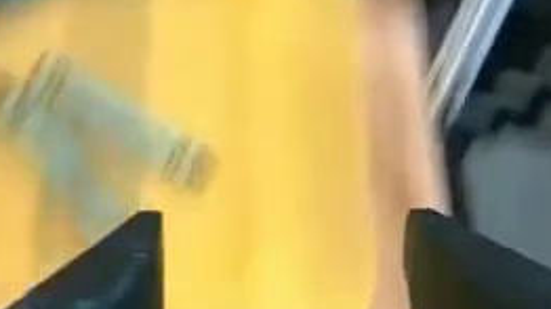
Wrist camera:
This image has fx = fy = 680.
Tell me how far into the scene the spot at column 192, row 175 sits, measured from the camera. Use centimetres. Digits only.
31.0

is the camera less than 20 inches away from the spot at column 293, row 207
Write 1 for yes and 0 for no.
1

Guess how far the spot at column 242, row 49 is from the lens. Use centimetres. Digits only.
35.6

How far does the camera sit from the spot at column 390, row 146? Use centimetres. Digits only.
39.5

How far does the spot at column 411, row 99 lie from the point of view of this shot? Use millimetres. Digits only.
422

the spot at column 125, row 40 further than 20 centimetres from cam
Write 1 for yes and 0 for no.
1

